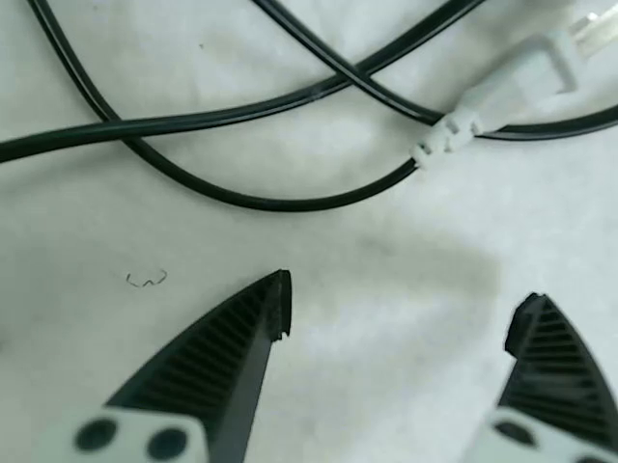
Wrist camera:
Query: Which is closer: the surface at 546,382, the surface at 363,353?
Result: the surface at 546,382
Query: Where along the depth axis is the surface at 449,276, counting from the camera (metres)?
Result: 0.124 m
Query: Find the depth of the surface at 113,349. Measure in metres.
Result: 0.129 m
